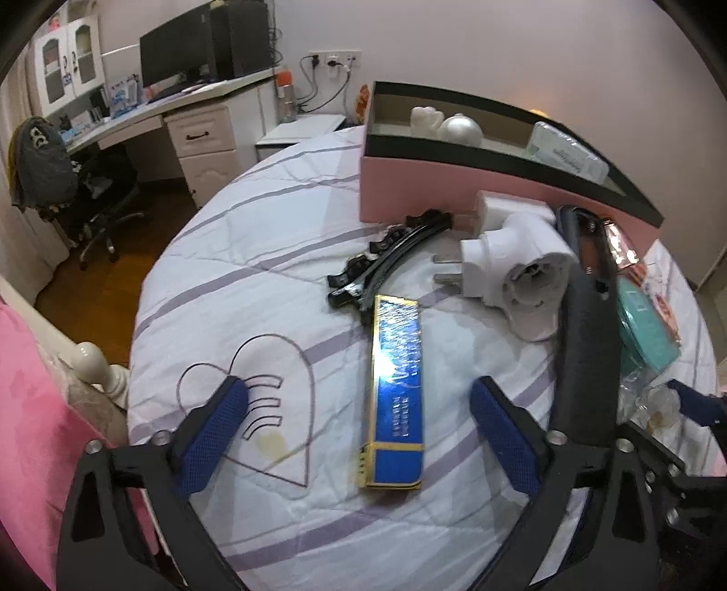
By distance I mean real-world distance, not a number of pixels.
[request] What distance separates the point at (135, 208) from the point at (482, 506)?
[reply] around 2301 millimeters
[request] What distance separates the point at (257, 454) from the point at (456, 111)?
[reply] around 399 millimeters
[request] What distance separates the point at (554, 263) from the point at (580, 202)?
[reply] around 90 millimeters
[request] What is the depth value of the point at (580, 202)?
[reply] around 139 millimeters
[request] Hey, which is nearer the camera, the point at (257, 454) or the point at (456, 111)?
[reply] the point at (257, 454)
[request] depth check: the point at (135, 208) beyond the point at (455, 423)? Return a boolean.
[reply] true
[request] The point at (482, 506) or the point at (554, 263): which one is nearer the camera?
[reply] the point at (482, 506)
